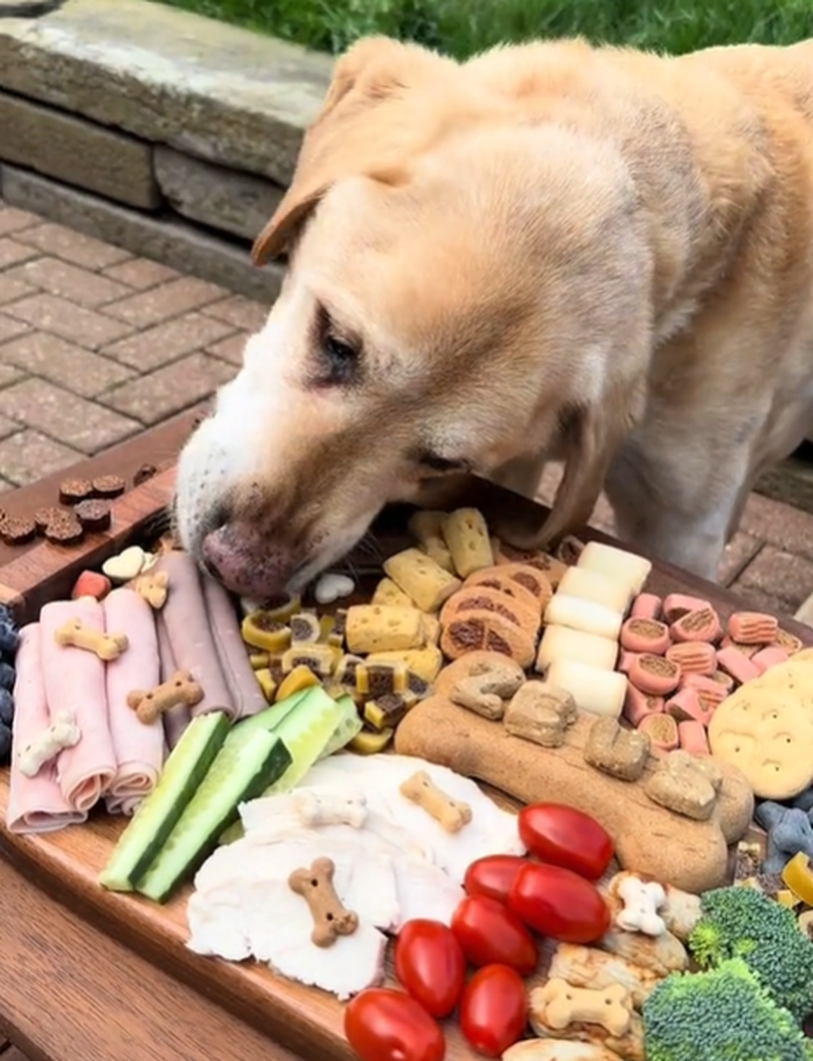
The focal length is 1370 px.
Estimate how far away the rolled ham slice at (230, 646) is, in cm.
65.4
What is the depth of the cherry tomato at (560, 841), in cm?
56.7
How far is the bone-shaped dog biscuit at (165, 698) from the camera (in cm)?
60.6
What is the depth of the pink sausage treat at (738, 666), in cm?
68.7
